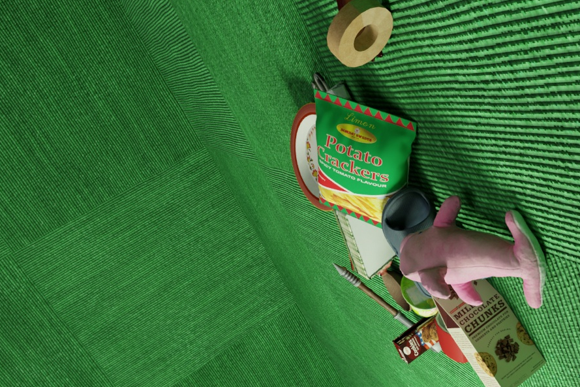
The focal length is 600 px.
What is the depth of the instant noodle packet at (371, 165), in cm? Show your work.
Edge pixels: (373, 108), (373, 223)
Actual span ≈ 20.5 cm
Span in pixels = 223 - 108 = 115 px
Depth = focal length · actual span / span in pixels = 600 · 20.5 / 115 = 107.0 cm
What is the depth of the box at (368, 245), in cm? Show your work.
Edge pixels: (336, 210), (374, 275)
Actual span ≈ 15.9 cm
Span in pixels = √((374 - 336)² + (275 - 210)²) = 75 px
Depth = focal length · actual span / span in pixels = 600 · 15.9 / 75 = 127.2 cm
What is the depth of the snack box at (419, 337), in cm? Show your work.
Edge pixels: (396, 349), (436, 328)
Actual span ≈ 9.9 cm
Span in pixels = √((436 - 396)² + (349 - 328)²) = 45 px
Depth = focal length · actual span / span in pixels = 600 · 9.9 / 45 = 132.0 cm
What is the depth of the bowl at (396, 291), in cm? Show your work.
Edge pixels: (390, 270), (404, 310)
Actual span ≈ 10.3 cm
Span in pixels = √((404 - 390)² + (310 - 270)²) = 42 px
Depth = focal length · actual span / span in pixels = 600 · 10.3 / 42 = 147.1 cm
